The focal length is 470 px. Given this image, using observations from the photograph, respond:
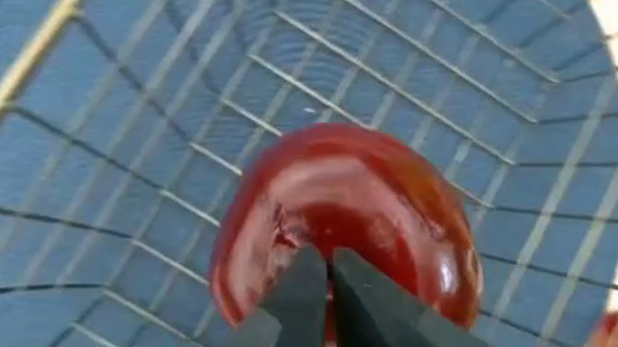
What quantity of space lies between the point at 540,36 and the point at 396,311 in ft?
0.865

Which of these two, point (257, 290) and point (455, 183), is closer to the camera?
point (257, 290)

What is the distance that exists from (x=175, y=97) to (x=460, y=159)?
15.8 cm

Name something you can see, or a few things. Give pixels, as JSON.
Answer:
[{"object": "red apple", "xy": [366, 215]}]

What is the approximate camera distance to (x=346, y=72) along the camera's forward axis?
258mm

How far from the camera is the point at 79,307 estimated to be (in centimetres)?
22.0

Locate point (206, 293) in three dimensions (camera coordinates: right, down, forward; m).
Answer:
(-0.052, 0.061, 0.232)

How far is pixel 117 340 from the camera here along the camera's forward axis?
222 millimetres

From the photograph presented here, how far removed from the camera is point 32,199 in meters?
0.221

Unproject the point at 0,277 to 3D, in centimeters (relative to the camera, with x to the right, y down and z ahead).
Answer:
(-14.9, 5.0, 21.5)

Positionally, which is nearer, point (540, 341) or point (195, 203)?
point (195, 203)

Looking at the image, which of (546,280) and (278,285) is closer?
(278,285)

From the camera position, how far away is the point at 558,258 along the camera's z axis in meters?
0.271

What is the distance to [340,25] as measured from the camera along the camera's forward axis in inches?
10.27

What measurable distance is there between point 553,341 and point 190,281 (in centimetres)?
20.4

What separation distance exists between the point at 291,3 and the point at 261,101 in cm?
5.7

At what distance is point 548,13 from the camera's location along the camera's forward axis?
0.936ft

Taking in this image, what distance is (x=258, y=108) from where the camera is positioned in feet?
0.810
